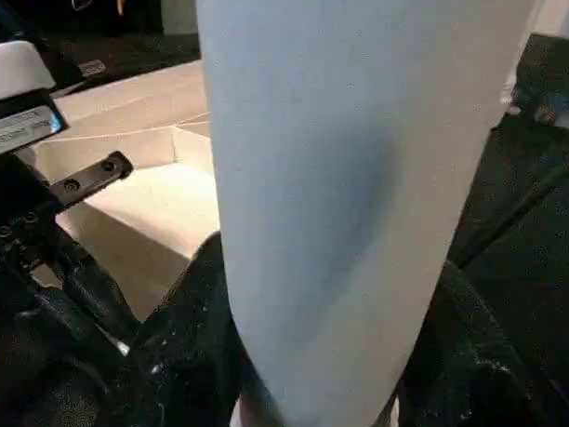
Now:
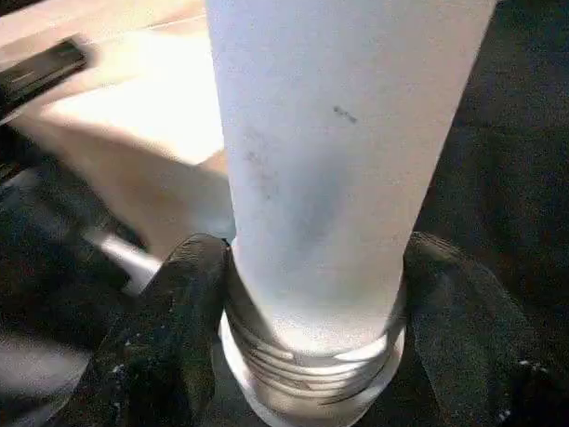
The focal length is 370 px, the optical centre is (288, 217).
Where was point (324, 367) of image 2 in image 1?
out of view
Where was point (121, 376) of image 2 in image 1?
on the gripper
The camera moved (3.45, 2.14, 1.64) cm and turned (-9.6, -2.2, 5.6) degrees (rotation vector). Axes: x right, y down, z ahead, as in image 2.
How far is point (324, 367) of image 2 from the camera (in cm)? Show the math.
Same point in image 1: out of view, so can't triangulate
Estimated depth ≈ 8.7 cm
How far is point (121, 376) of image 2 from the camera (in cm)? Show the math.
Same point in image 1: it moves with the camera, so can't triangulate
Estimated depth ≈ 5.8 cm
